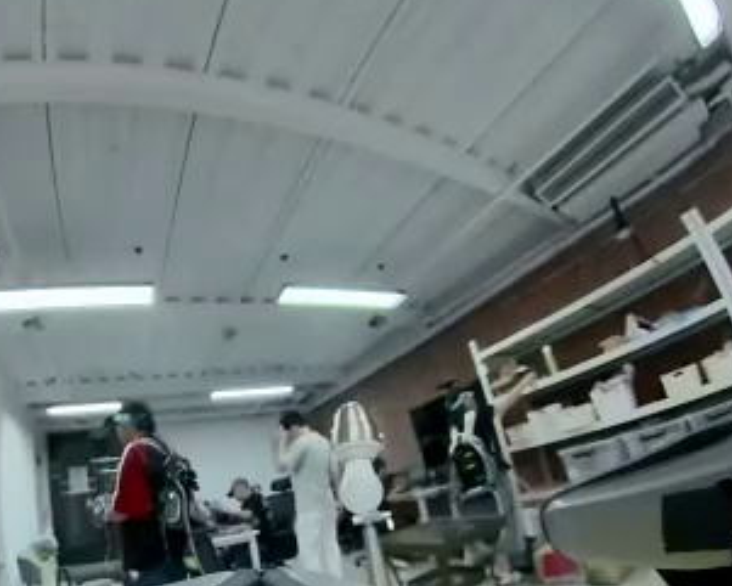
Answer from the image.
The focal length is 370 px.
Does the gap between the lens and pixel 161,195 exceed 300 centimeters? no
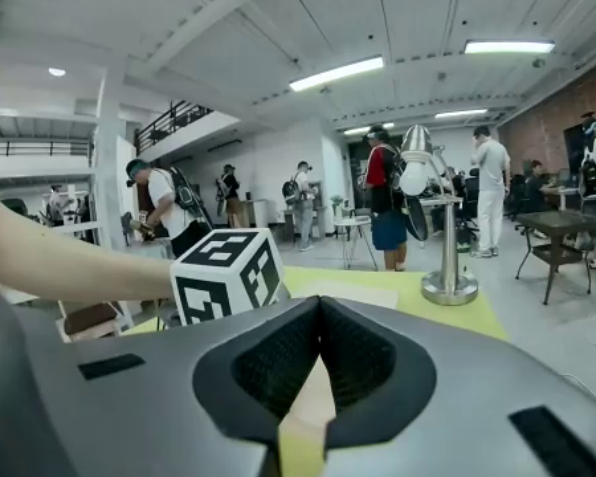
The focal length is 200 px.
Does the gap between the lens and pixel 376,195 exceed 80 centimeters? yes
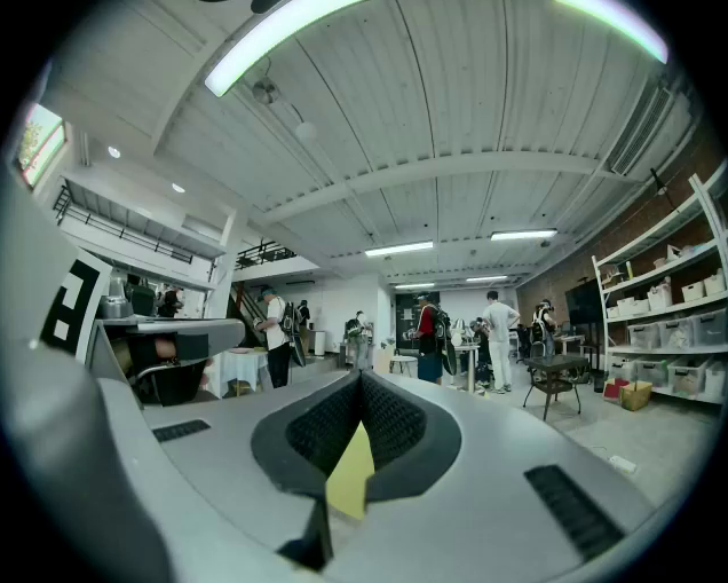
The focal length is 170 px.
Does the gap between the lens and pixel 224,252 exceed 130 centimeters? yes
